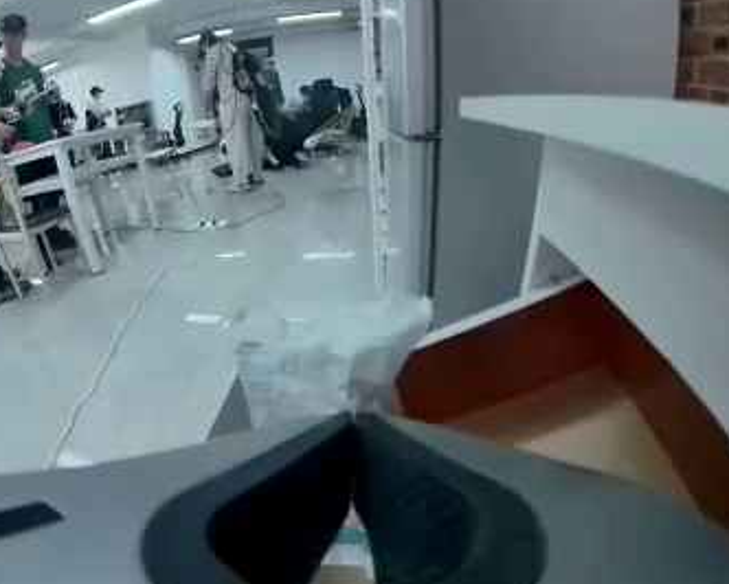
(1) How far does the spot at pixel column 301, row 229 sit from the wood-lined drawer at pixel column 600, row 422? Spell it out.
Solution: Seventy-eight inches.
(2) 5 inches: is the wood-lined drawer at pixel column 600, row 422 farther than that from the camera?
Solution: Yes.
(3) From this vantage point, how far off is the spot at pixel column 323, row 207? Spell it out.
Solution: Ninety-four inches.
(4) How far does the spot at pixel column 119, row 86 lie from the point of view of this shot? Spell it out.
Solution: One hundred thirty-eight inches.
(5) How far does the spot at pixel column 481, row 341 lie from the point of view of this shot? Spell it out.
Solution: Ten inches.
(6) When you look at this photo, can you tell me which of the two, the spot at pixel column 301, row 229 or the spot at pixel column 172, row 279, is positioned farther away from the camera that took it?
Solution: The spot at pixel column 301, row 229.
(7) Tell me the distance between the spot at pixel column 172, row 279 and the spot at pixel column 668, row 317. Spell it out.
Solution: Seventy-two inches.
